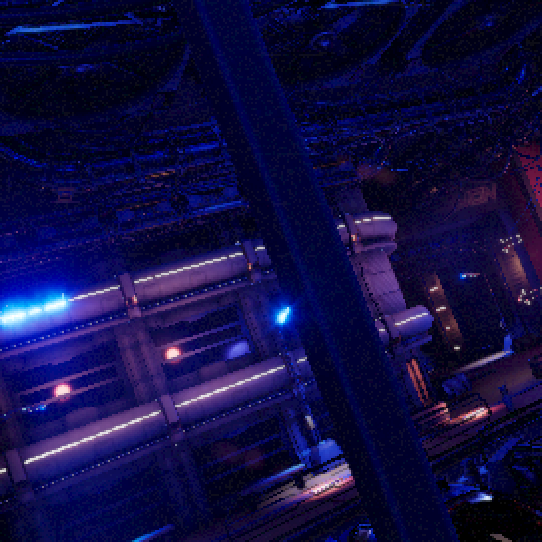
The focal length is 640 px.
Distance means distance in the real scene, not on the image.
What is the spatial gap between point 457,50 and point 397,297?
11.5 metres

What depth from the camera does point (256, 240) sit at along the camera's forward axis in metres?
25.8

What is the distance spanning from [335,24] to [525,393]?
15.1 meters

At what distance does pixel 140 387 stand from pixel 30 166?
9.59 m

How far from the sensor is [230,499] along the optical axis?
76.3 ft

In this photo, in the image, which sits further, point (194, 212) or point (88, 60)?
point (194, 212)

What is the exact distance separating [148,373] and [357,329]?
22.4m

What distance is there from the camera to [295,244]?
2033 millimetres

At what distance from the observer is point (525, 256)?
42005mm

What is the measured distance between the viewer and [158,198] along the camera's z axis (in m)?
22.3

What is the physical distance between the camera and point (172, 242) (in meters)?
25.7

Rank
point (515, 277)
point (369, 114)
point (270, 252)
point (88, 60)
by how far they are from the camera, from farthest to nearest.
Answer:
point (515, 277) → point (369, 114) → point (88, 60) → point (270, 252)

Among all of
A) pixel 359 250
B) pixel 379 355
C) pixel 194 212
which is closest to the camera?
pixel 379 355

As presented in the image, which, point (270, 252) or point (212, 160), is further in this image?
point (212, 160)

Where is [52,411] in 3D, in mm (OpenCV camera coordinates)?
(-7434, 4911, 22482)

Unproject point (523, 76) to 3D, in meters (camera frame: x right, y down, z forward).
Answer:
(9.53, -7.23, 23.54)

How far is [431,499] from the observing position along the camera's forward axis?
193cm

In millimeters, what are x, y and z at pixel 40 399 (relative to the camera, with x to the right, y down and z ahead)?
(-7828, 4489, 22482)

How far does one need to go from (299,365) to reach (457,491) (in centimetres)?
1643

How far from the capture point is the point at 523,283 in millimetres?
42274

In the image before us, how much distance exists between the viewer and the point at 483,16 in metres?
19.0

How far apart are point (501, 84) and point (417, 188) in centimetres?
1341
